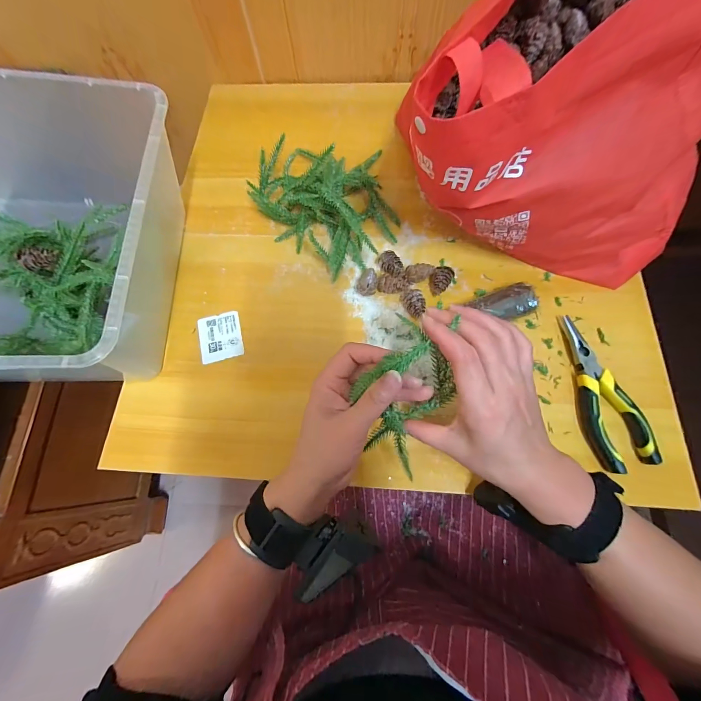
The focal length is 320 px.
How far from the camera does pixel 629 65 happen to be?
0.24 metres

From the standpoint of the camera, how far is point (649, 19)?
22.0 cm

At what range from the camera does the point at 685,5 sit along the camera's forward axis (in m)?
0.22

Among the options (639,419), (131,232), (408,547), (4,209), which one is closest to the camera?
(131,232)

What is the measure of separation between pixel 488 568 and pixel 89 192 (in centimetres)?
76.3

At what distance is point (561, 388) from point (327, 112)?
0.52 meters

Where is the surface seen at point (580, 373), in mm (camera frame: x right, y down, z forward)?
(244, 24, 344)

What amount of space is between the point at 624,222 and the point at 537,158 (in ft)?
0.46

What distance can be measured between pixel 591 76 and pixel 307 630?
1.710ft

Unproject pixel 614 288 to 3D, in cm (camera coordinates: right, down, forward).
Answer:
(31.2, -7.3, 38.3)

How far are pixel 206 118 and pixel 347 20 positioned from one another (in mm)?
251

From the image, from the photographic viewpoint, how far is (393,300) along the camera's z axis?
0.39 meters

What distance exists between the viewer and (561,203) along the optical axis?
307mm

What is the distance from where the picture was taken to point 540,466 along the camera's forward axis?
22.9 cm

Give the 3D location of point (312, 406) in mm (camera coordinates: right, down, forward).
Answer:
(-28, 42, 245)

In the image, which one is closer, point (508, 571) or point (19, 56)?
point (508, 571)

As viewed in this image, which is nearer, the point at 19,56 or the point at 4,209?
the point at 4,209

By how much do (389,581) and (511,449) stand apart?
0.736 feet

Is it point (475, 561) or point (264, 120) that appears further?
point (264, 120)

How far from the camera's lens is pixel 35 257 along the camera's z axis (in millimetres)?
341

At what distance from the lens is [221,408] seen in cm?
35.8

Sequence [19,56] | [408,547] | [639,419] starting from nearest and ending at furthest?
[639,419]
[408,547]
[19,56]

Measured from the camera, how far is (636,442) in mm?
321
